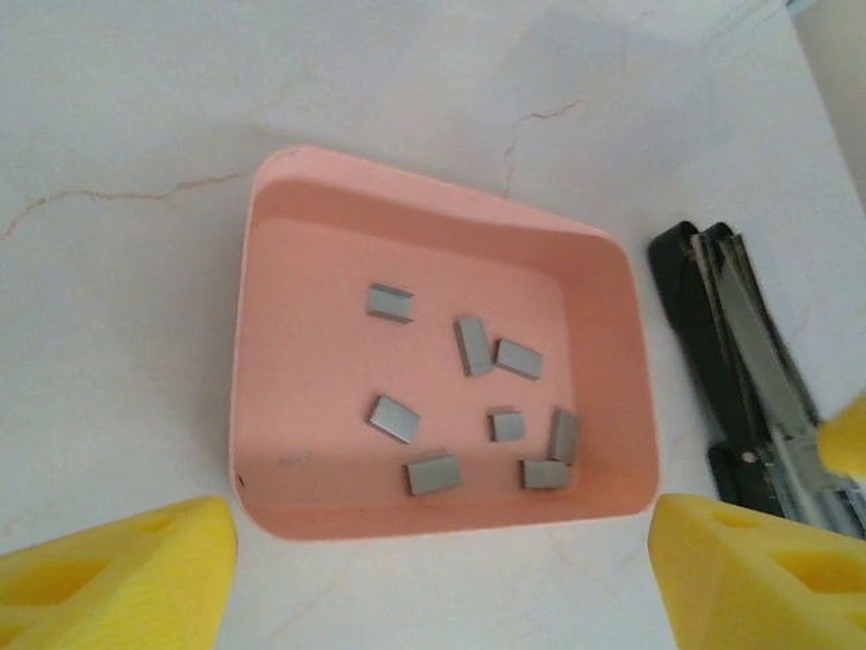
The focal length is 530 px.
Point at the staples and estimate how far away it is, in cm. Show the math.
Position in the image: (474, 345)
Endpoints: (465, 315), (482, 374)
Span in pixels = sqrt((482 - 465)**2 + (374 - 315)**2) = 61 px
True span ~ 2.8 cm
Distance = focal length * true span / span in pixels = 530 * 2.8 / 61 = 24.3 cm
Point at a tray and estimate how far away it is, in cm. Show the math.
Position in the image: (447, 237)
Endpoints: (236, 343), (644, 343)
Span in pixels = 644 - 236 = 408 px
True span ~ 18.2 cm
Distance = focal length * true span / span in pixels = 530 * 18.2 / 408 = 23.6 cm
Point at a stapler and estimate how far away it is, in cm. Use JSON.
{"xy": [731, 352], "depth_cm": 31.4}
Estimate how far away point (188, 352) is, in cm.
18.9
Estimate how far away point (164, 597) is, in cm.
7.2
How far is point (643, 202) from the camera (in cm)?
35.3
